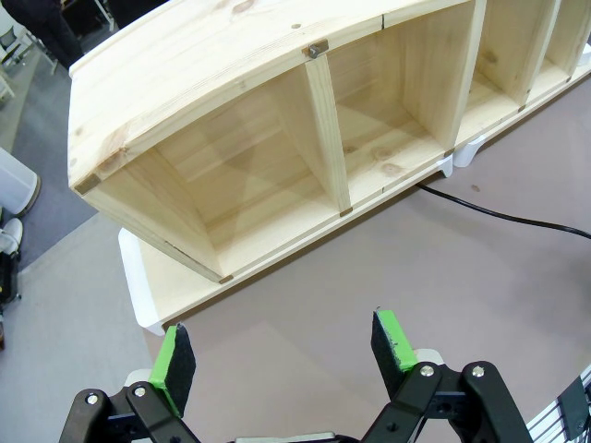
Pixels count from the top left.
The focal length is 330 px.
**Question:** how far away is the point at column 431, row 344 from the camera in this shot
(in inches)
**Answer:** 16.5 inches

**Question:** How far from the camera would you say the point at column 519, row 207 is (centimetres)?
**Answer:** 46.1 centimetres

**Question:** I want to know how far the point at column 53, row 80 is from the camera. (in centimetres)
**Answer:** 231.0 centimetres

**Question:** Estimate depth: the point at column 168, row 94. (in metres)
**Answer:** 0.229 metres

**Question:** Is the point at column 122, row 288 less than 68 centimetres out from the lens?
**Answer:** No

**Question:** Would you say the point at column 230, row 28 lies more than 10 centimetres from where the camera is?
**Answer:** Yes

